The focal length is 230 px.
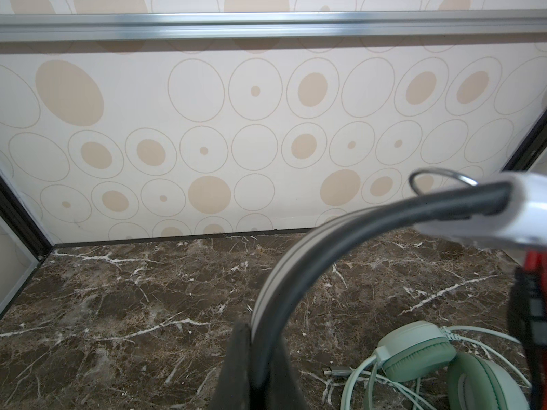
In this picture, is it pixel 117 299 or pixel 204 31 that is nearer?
pixel 204 31

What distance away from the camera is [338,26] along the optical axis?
1.234ft

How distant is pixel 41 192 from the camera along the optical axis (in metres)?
0.470

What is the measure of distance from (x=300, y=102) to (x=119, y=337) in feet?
1.743

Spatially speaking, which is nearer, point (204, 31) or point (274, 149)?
point (204, 31)

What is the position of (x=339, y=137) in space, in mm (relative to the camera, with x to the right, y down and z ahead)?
(144, -141, 525)

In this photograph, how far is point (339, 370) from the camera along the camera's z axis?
1.228 ft

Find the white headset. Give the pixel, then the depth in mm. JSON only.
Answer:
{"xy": [415, 347], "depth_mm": 329}

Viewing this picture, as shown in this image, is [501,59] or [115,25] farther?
[501,59]

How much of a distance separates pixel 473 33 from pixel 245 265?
0.598m

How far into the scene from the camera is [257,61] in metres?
0.409

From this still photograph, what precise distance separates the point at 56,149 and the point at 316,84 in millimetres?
531

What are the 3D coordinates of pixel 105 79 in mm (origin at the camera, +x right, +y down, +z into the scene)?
(-296, -206, 379)

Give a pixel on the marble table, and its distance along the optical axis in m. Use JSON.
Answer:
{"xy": [106, 301], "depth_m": 0.432}

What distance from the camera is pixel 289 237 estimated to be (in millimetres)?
596

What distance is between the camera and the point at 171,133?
45.3cm

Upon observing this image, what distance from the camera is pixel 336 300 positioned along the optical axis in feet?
1.561

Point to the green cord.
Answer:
[356,374]

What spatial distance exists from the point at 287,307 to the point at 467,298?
60.4 centimetres

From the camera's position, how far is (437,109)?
522 millimetres
